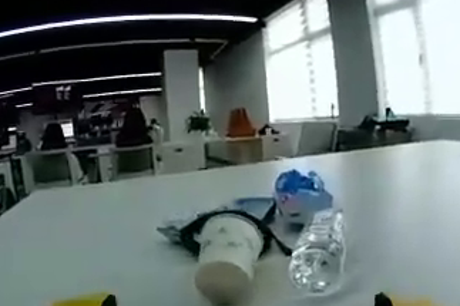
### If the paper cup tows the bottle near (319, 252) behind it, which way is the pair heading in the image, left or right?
Left.

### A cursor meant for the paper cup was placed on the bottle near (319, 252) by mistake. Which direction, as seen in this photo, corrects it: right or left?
Left.

